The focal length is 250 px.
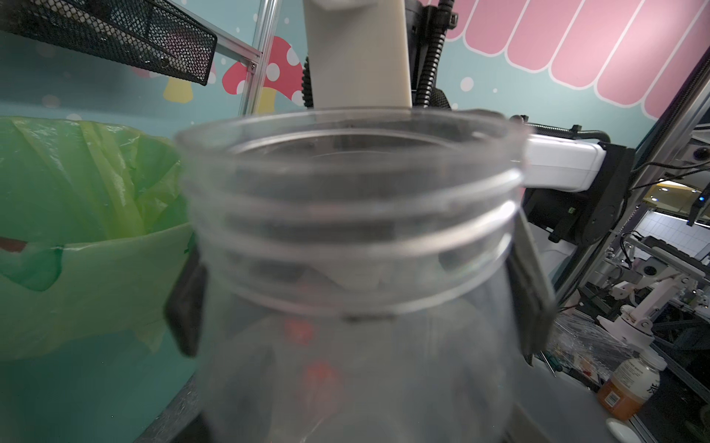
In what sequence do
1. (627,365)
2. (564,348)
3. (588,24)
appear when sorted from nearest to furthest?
(588,24) → (627,365) → (564,348)

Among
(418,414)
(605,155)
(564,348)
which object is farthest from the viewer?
(564,348)

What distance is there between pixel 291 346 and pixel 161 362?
0.235m

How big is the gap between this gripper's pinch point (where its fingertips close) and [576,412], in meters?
0.792

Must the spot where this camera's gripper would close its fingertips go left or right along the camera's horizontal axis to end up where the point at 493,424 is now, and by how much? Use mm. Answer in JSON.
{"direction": "right", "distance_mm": 30}

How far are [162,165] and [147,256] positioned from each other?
19.9 centimetres

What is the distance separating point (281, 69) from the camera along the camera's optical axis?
0.752m

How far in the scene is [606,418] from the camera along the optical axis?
0.594 m

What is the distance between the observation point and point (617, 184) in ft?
0.981

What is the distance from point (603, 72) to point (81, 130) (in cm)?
96.1

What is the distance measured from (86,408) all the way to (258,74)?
79.4 centimetres

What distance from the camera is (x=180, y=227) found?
177 mm

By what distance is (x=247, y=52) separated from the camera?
69.6 centimetres

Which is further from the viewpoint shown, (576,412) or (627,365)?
(627,365)

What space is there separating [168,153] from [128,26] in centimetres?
19.7

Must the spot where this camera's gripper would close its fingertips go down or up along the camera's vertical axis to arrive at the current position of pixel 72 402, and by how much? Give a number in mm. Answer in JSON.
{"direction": "down", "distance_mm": 68}

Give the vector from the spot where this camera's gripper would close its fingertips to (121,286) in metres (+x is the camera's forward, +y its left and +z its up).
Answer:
(0.060, 0.148, 0.009)

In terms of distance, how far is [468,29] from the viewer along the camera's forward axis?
624 millimetres

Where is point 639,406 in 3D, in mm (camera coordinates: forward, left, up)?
(594, -675, -432)

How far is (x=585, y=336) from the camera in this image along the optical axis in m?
0.916

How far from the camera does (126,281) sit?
15.6cm

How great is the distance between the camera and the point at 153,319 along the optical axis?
0.189 m

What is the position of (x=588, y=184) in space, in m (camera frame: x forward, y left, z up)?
(0.299, -0.278, 0.034)

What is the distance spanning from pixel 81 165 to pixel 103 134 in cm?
4.0

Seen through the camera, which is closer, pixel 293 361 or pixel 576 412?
pixel 293 361

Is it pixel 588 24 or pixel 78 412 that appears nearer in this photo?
pixel 78 412

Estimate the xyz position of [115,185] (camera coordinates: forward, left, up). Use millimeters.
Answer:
(278, 273, 31)
